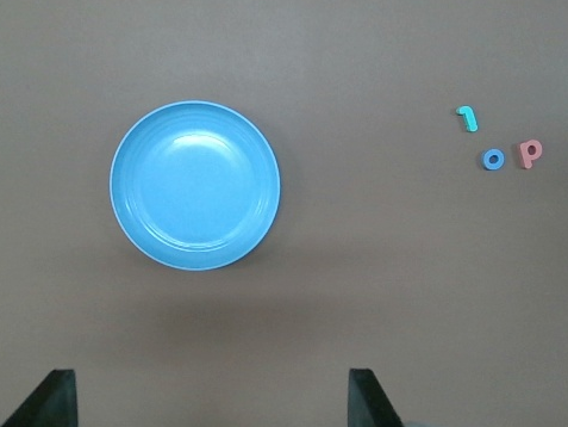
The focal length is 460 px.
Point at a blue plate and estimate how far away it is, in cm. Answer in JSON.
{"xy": [195, 169], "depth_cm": 55.1}
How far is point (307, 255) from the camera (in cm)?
57.2
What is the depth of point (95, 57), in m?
0.539
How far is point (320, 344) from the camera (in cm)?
58.6
